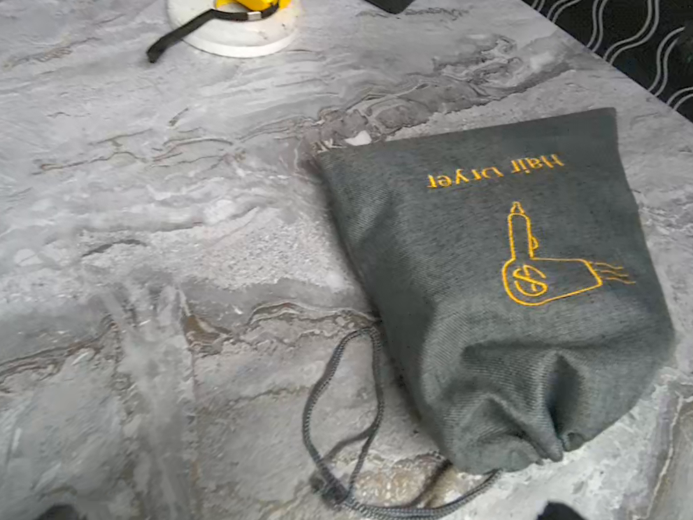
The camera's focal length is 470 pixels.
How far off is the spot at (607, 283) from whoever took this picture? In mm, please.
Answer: 269
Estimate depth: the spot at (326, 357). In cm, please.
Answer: 28.2
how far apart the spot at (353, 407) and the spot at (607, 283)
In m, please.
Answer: 0.154
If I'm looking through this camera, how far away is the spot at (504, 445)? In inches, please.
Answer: 9.0
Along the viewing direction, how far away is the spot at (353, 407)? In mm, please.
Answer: 268
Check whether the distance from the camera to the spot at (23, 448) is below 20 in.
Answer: Yes.
